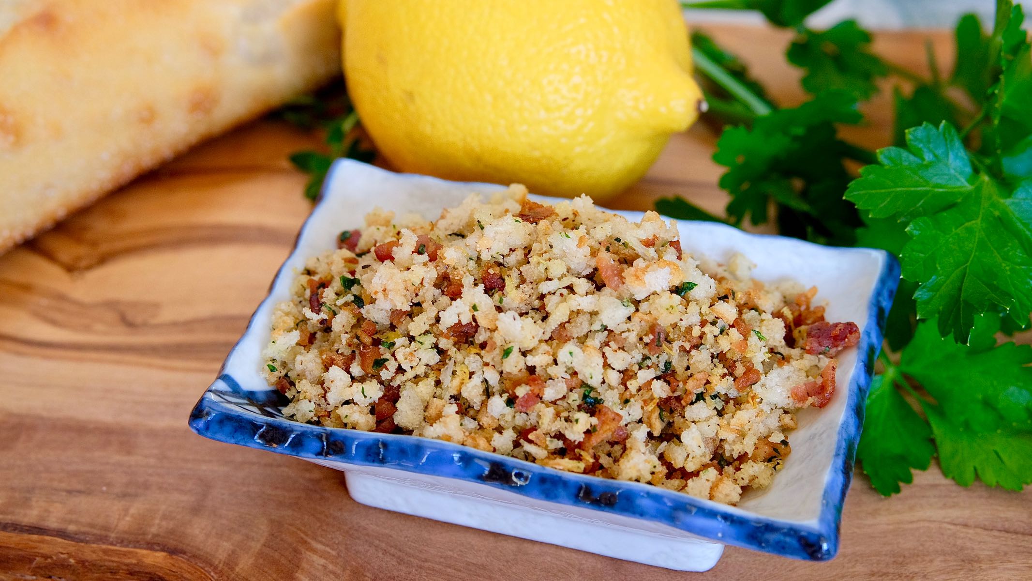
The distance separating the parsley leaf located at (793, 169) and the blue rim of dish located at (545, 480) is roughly 5.0 in.
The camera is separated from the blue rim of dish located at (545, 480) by 7.0 in.
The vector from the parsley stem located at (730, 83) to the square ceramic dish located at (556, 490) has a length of 6.6 in.
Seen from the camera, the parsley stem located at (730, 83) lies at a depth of 11.9 in.
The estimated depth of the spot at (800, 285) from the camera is 8.6 in.
